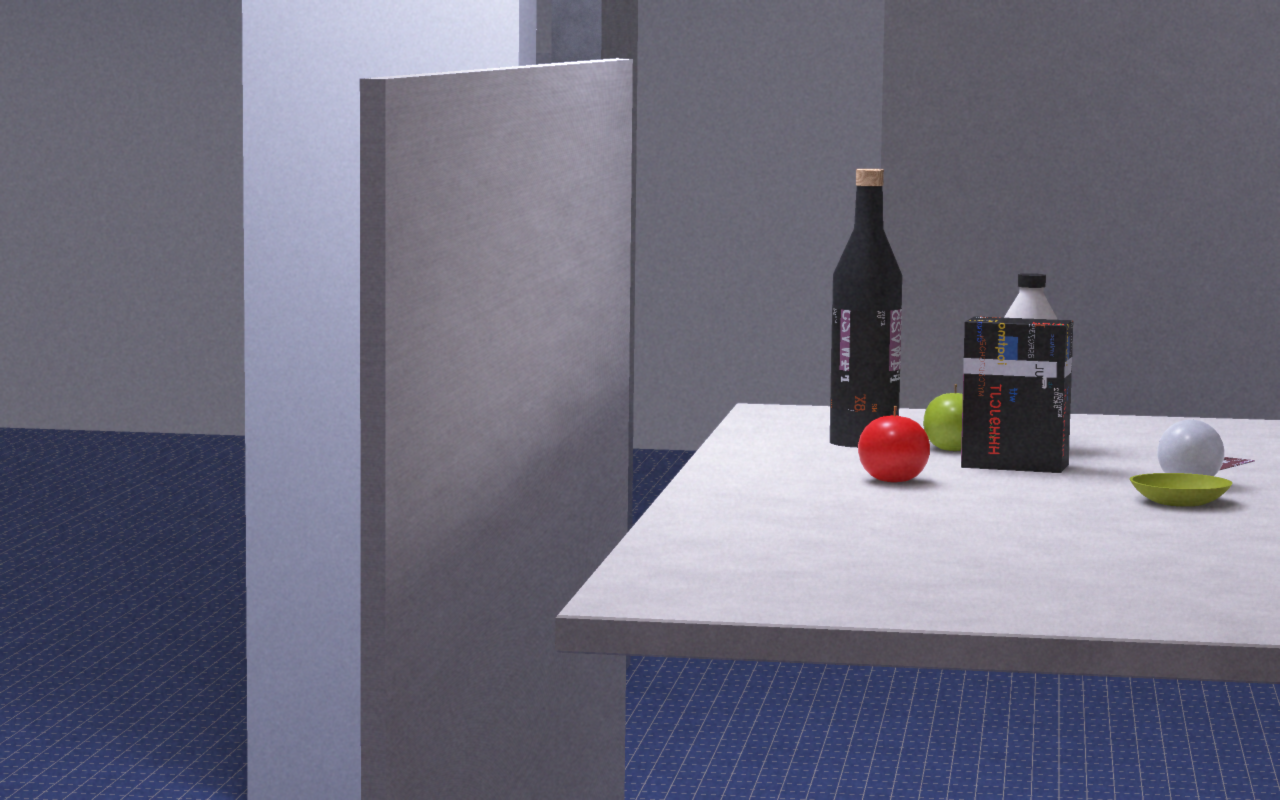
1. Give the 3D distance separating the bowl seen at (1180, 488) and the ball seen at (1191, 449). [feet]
0.4
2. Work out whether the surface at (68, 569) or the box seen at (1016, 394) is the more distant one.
surface at (68, 569)
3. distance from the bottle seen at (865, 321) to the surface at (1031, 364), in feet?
0.7
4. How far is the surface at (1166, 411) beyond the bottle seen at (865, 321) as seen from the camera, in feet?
12.2
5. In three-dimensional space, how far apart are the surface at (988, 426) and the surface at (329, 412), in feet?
4.3
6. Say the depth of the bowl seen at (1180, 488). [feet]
8.9
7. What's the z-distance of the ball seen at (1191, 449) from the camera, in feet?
9.3
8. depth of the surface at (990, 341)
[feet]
9.6
